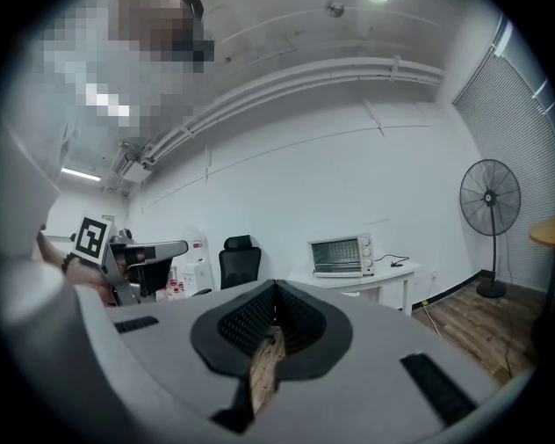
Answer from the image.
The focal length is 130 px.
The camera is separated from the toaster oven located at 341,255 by 0.993m.
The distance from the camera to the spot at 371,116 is 1.174m.
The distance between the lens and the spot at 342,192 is 1.264m.
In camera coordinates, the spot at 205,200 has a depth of 1.816m.
